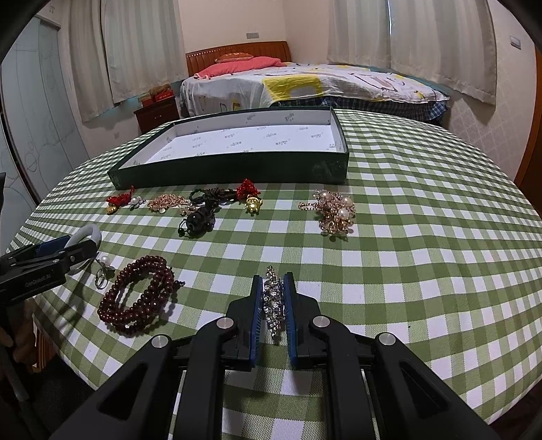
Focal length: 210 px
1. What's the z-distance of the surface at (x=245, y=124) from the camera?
38.0 cm.
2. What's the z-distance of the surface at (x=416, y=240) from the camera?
14.4 cm.
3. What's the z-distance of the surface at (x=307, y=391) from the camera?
8.0 cm.
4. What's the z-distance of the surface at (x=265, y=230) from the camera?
17.2 cm.
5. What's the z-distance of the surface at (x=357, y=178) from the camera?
21.9 cm.
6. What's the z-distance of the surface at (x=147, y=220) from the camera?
20.2 cm.
